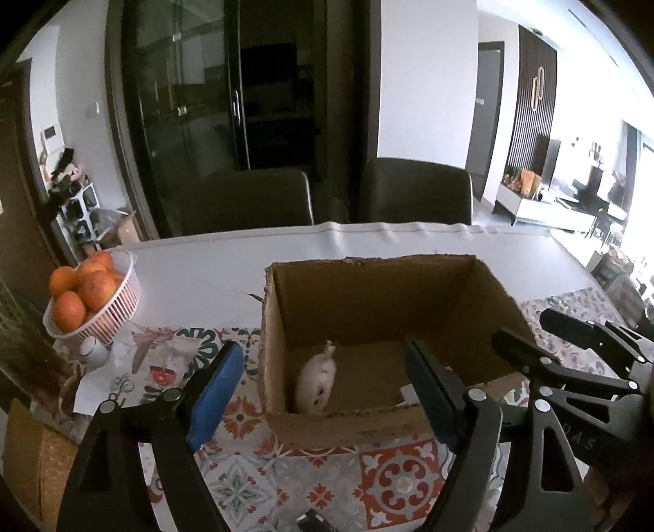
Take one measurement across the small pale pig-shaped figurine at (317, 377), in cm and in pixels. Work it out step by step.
Actual size: about 3.5 cm
Edges: (298, 374), (334, 380)
Size in pixels = sqrt((334 - 298)^2 + (380 - 374)^2) = 36 px
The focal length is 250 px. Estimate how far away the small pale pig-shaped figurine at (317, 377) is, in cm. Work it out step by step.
Depth = focal length * actual size / size in pixels = 250 * 3.5 / 36 = 24.3 cm
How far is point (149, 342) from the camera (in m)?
0.267
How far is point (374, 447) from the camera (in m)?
0.236
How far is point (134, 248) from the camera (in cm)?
55.0
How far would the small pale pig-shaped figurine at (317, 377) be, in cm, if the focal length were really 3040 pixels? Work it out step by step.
Depth = focal length * actual size / size in pixels = 3040 * 3.5 / 36 = 295.6 cm
